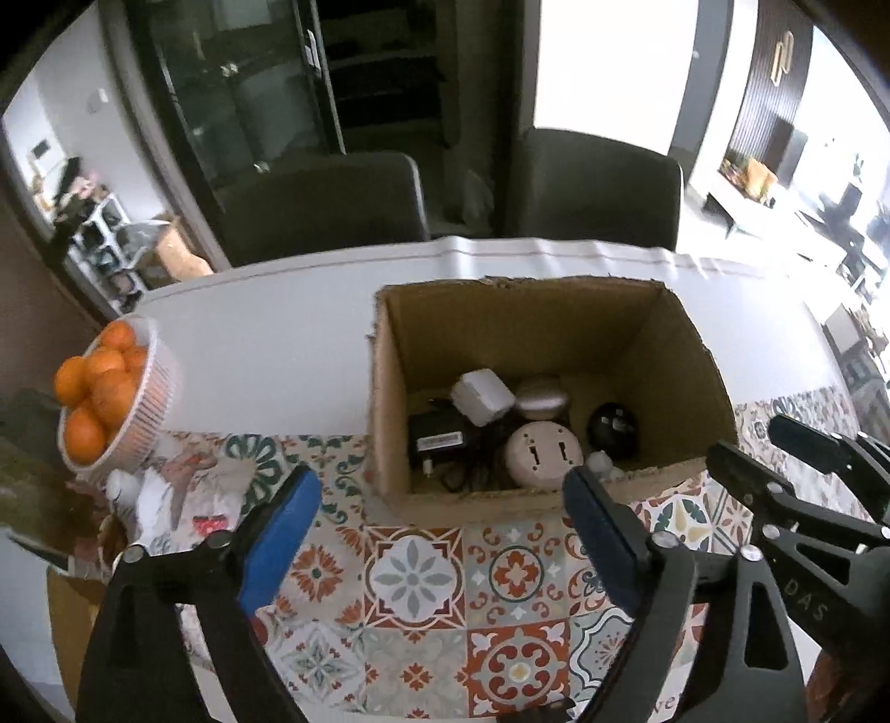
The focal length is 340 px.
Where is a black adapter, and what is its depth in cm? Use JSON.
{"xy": [437, 440], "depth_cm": 29.2}
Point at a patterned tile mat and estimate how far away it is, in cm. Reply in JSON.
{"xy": [418, 573], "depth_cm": 27.4}
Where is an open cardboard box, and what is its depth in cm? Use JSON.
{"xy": [696, 345], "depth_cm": 20.6}
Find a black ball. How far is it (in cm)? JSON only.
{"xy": [612, 427], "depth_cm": 29.1}
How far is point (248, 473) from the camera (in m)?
0.30
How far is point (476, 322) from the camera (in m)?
0.27
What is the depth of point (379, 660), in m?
0.23
